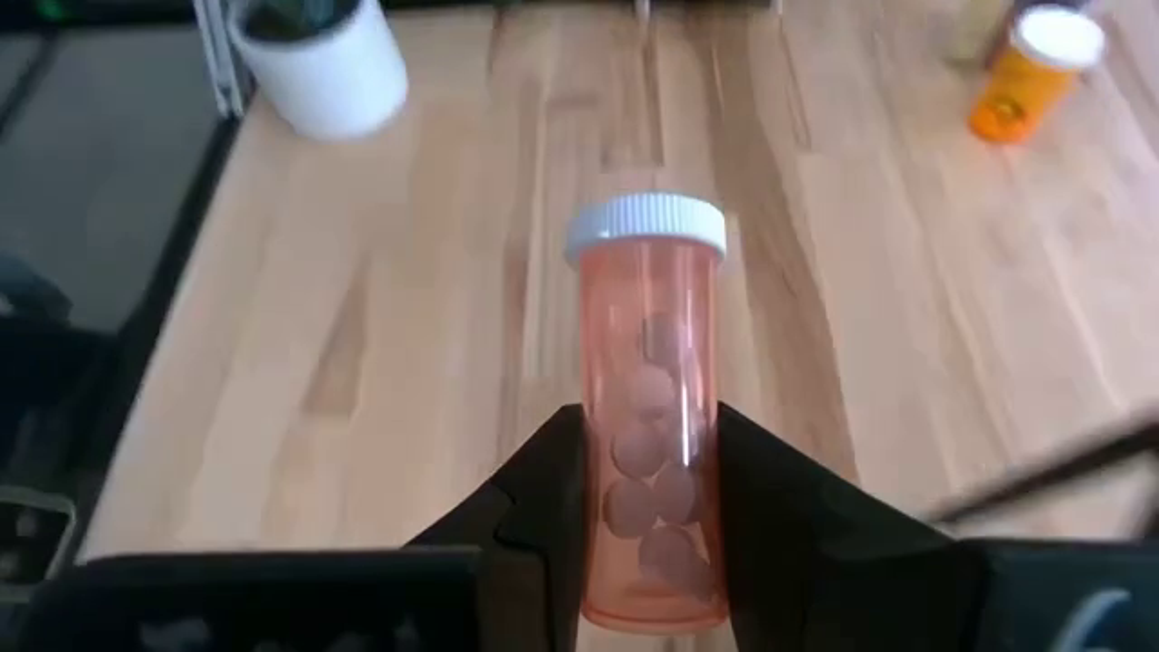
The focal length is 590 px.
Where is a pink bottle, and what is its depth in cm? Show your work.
Position in the image: (645, 241)
Edges: (586, 414), (716, 413)
Apparent span = √((716 - 586)² + (414 - 413)²) = 130 px
Actual span ≈ 2.0 cm
Depth = focal length × actual span / apparent span = 590 × 2.0 / 130 = 9.1 cm
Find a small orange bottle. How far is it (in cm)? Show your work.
Position in the image: (1053, 51)
Edges: (998, 58), (1066, 92)
Apparent span = √((1066 - 998)² + (92 - 58)²) = 76 px
Actual span ≈ 4.2 cm
Depth = focal length × actual span / apparent span = 590 × 4.2 / 76 = 32.6 cm
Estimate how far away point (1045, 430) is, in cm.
29.5
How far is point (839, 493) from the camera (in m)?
0.070
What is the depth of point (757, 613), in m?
0.074
